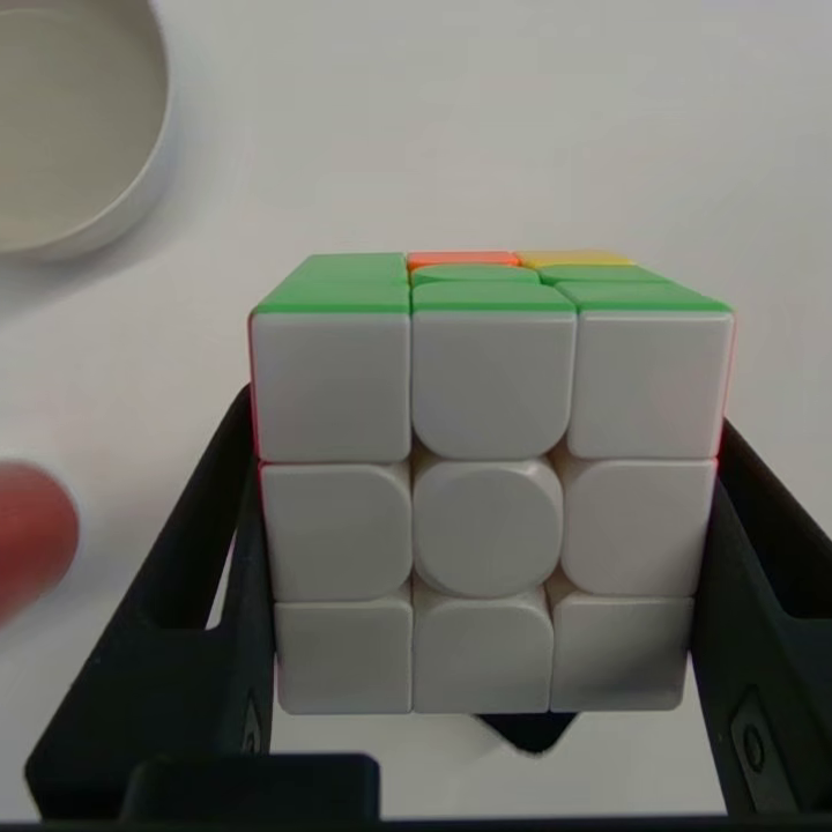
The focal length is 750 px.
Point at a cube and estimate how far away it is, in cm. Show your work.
Location: (336, 506)
Endpoints: (267, 533), (410, 530)
Apparent size = √((410 − 267)² + (533 − 530)²) = 143 px
Physical size ≈ 1.9 cm
Distance = focal length × physical size ÷ apparent size = 750 × 1.9 ÷ 143 = 10.0 cm
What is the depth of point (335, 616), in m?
0.105
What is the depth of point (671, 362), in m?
0.093
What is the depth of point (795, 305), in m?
0.344
